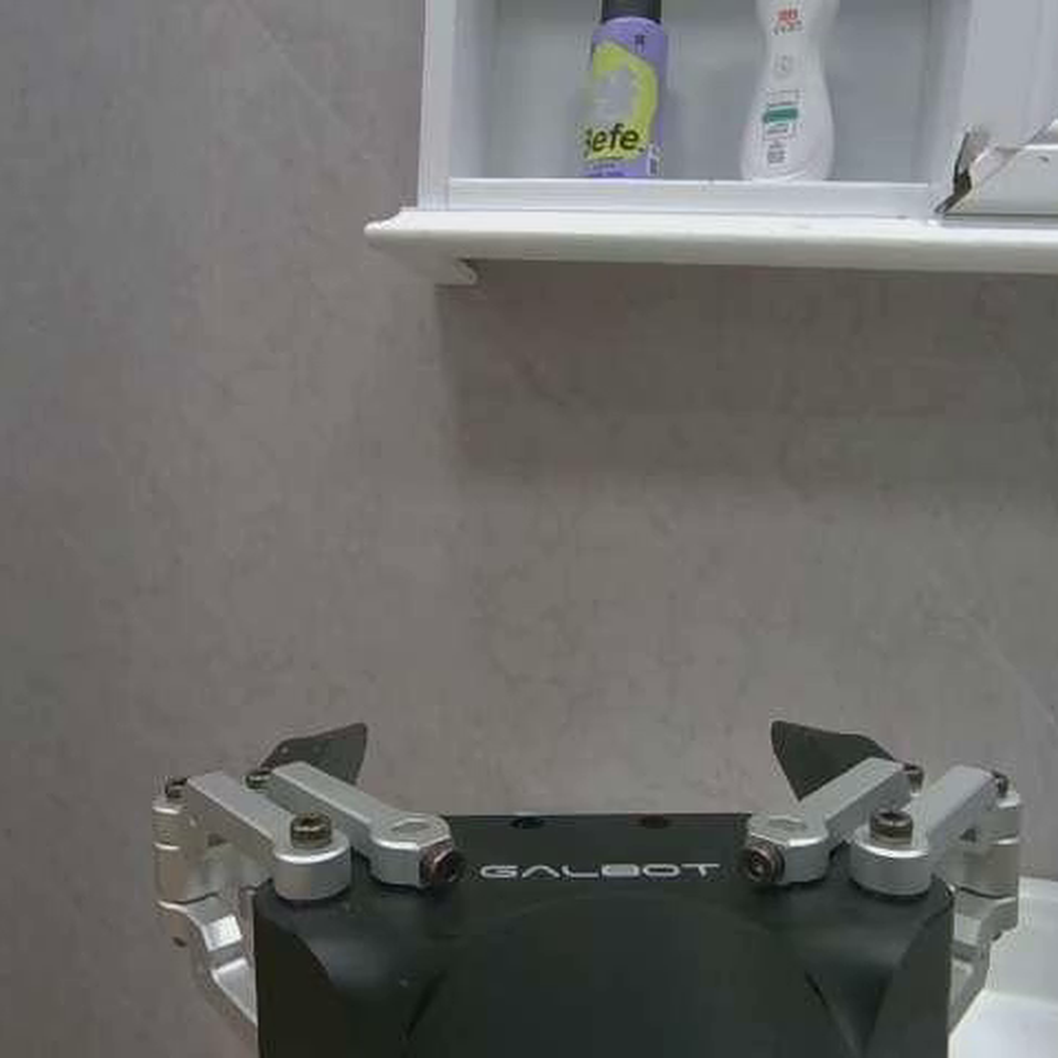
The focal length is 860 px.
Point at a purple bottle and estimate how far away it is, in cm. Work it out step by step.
Pixel: (622, 142)
Edges: (590, 86), (665, 92)
Size in the image = √((665 − 590)² + (92 − 86)²) = 75 px
True size ≈ 4.1 cm
Depth = focal length × true size ÷ size in the image = 860 × 4.1 ÷ 75 = 47.0 cm
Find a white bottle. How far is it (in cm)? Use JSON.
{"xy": [790, 137], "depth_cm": 44.2}
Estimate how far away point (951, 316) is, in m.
0.510
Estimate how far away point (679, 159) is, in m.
0.522
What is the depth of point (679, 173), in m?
0.524
